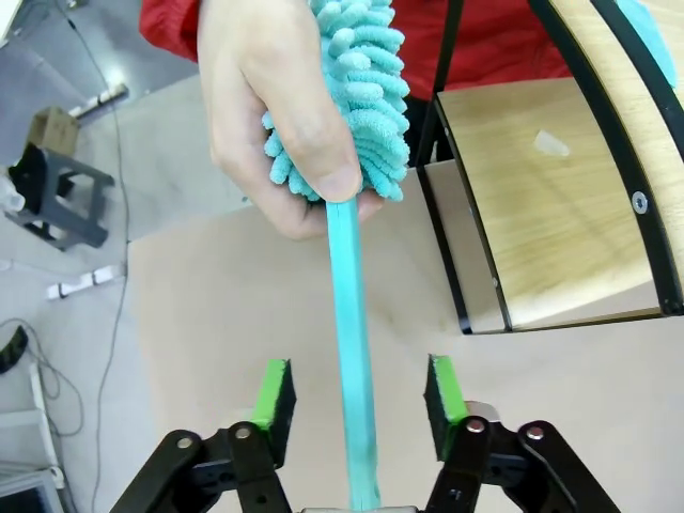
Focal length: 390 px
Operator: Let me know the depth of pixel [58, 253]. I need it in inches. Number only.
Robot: 58.9
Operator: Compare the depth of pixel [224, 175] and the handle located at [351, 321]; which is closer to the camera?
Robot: handle located at [351, 321]
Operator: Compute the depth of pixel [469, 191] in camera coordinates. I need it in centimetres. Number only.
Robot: 28.5
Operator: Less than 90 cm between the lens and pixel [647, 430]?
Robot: yes
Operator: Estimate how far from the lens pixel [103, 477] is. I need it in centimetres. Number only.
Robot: 125.6
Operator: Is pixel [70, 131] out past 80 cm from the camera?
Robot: yes
